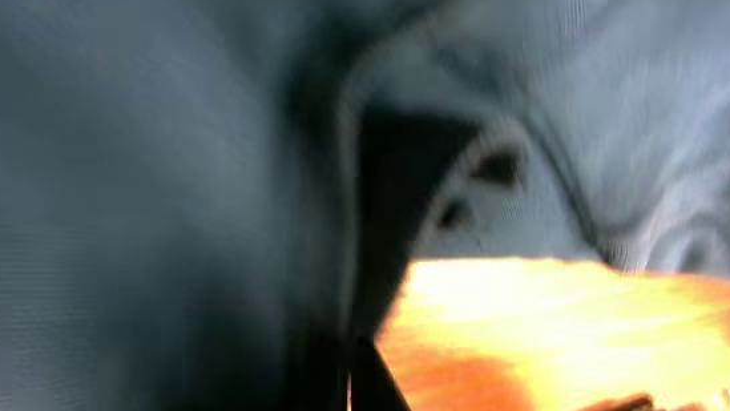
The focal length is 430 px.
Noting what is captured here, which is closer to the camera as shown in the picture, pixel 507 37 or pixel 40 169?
pixel 40 169

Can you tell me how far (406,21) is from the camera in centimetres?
8.8

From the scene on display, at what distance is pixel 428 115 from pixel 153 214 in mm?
65

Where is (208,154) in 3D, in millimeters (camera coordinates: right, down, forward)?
(-30, -10, 80)

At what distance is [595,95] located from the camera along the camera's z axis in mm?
122

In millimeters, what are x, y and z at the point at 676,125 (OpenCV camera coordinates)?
(105, -27, 147)

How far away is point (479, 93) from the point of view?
10.7cm

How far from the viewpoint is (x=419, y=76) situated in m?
0.098

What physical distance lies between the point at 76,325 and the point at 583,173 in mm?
143

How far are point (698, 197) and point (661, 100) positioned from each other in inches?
2.72

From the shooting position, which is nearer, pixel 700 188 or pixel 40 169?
pixel 40 169

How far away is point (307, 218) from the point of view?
99mm

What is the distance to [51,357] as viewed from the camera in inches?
3.23

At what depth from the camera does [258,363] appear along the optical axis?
105 mm

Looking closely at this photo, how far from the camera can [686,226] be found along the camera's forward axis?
0.190 m

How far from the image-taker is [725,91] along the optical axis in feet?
0.472

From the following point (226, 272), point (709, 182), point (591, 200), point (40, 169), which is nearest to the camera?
point (40, 169)

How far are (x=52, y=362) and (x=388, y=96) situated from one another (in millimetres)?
88

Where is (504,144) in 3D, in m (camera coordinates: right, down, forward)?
(0.039, -0.017, 0.120)

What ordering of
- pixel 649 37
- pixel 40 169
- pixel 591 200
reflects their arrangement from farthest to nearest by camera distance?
pixel 591 200
pixel 649 37
pixel 40 169

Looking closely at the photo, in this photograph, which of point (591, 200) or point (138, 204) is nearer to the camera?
point (138, 204)

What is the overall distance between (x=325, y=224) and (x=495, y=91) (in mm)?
54

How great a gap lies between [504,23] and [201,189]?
74 mm
